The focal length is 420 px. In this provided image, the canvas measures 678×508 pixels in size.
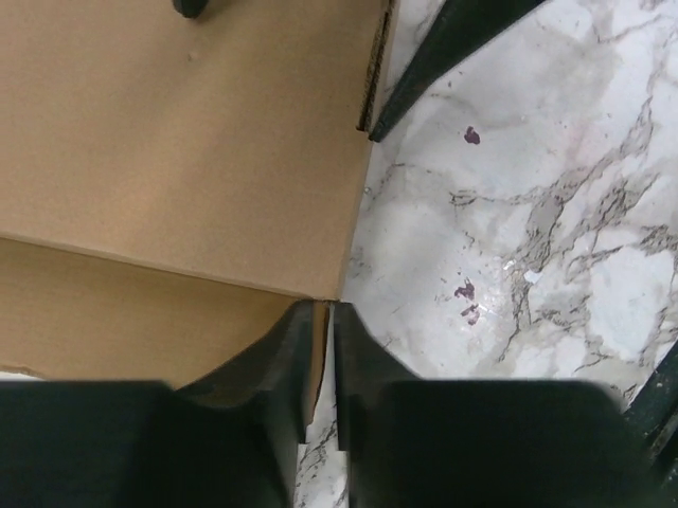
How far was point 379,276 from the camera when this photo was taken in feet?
0.660

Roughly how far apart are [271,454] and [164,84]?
0.131 meters

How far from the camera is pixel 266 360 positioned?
92 millimetres

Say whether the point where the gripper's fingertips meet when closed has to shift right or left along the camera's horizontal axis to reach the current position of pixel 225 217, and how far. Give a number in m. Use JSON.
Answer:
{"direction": "left", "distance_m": 0.033}

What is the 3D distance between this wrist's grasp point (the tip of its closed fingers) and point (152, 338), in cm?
7.0

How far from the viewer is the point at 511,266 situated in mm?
203

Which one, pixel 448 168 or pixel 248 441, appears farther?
pixel 448 168

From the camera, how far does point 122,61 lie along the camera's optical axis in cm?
15.0

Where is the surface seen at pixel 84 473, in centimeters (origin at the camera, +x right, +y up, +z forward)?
(-1.9, -1.6, 3.1)

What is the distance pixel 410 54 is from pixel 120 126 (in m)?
0.148

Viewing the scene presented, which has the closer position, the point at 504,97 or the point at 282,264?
the point at 282,264

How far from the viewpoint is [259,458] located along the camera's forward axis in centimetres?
7.5

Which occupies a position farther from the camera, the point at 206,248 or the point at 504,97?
the point at 504,97

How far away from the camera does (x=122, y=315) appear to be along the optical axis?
0.534 feet

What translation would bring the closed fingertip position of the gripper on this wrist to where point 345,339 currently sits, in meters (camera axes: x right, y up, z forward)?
(0.008, -0.001, -0.045)

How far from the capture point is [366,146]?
14.6 centimetres

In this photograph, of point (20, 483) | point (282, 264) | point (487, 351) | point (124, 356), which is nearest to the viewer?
point (20, 483)

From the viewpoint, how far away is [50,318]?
6.44 inches

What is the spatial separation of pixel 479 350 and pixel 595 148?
0.121 m

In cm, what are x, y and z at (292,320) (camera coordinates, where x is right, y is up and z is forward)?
(-1.5, -1.8, 12.2)

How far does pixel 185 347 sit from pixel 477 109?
0.180m

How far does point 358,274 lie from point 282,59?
0.099 m

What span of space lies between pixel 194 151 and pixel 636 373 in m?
0.220

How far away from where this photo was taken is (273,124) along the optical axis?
147mm

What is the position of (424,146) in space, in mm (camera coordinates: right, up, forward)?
(41, 57, 210)

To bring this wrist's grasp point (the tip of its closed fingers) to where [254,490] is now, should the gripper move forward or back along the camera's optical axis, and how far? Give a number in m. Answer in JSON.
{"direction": "back", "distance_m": 0.077}

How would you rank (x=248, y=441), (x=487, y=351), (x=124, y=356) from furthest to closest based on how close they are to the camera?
(x=487, y=351)
(x=124, y=356)
(x=248, y=441)
